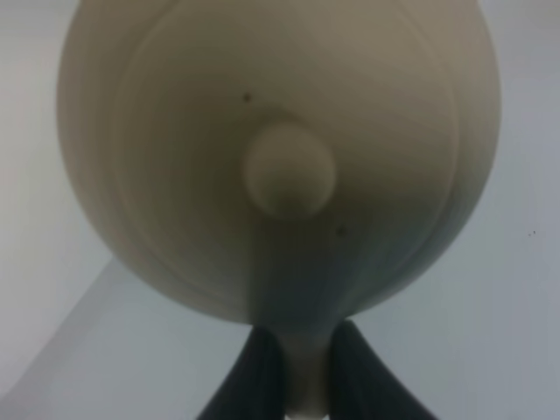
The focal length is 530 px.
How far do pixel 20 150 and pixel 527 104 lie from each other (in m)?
0.26

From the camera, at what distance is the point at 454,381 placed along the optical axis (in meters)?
0.34

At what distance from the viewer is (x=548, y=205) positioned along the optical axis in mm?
287

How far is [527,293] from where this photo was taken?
309 millimetres

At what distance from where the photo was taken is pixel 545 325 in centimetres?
31.4

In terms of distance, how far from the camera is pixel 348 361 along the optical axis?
95 mm

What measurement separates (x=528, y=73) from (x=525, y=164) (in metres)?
0.05

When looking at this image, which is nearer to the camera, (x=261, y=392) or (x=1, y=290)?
(x=261, y=392)

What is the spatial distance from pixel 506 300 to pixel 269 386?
0.26 metres

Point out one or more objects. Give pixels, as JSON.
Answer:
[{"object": "beige teapot", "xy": [280, 148]}]

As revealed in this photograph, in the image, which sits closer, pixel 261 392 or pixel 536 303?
pixel 261 392

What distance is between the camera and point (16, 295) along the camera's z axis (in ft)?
1.13

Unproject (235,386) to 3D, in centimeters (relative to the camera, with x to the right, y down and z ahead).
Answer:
(-0.8, 3.0, 9.1)

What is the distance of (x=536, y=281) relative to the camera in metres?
0.30

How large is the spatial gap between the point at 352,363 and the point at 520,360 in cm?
27.4

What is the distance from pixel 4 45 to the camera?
233mm

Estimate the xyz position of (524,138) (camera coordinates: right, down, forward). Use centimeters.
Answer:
(12.5, -3.7, 27.7)
